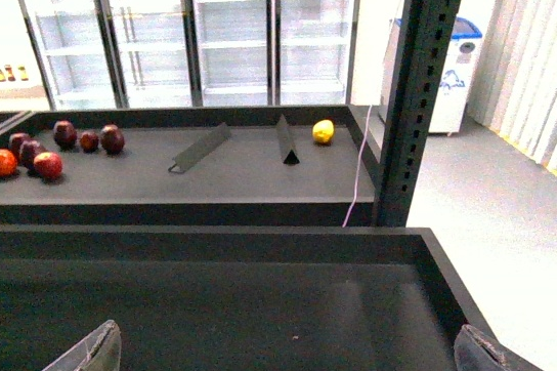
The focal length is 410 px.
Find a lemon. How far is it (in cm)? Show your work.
Pixel: (324, 131)
Edge pixels: (323, 119), (323, 145)
Apparent size = 145 − 119 = 26 px
Actual size ≈ 8.9 cm
Distance from the camera = focal length × actual size / apparent size = 410 × 8.9 / 26 = 140.3 cm
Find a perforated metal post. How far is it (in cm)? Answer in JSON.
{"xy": [418, 108], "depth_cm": 66.0}
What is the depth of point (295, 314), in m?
0.690
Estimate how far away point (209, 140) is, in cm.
134.3
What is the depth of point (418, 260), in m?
0.763
